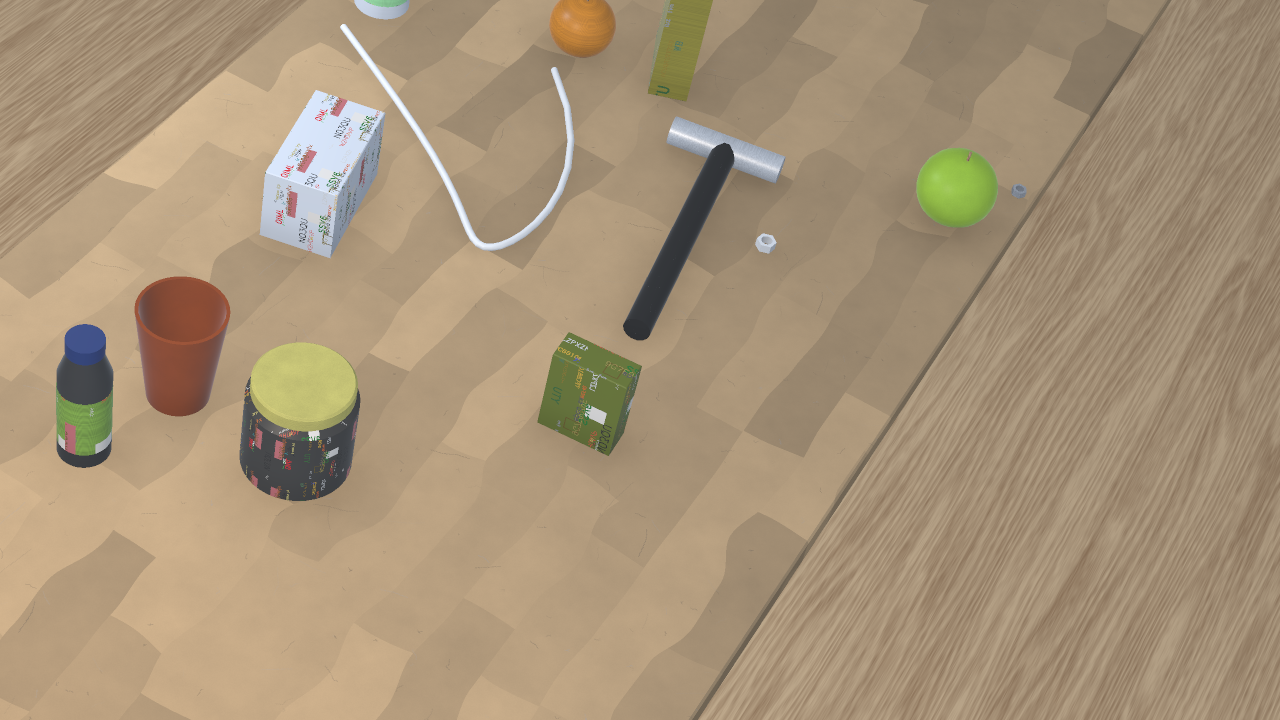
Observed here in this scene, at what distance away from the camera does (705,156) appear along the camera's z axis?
84.33 inches

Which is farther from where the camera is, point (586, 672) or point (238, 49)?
point (238, 49)

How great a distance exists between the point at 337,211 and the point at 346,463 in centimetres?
25.9

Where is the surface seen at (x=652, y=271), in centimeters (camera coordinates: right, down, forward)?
(1.1, -7.8, 200.4)

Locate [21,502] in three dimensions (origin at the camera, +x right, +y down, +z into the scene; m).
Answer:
(-0.472, 0.109, 1.736)

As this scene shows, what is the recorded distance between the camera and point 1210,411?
2.929 meters

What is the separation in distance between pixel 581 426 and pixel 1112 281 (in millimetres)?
1389

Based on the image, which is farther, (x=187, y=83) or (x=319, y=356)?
(x=187, y=83)

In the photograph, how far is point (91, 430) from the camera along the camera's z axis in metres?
1.739

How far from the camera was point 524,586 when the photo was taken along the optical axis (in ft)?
5.809

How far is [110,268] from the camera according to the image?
1916 mm

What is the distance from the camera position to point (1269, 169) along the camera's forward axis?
3.293 metres

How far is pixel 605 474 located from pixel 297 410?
0.911 feet

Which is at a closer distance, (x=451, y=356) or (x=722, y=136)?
(x=451, y=356)

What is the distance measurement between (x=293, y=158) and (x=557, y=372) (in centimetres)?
30.9

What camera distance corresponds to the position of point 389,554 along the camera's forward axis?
1.767 m

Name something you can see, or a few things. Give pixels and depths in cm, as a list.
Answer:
- hammer [695, 211]: 206.1 cm

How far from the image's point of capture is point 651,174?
212.2 cm
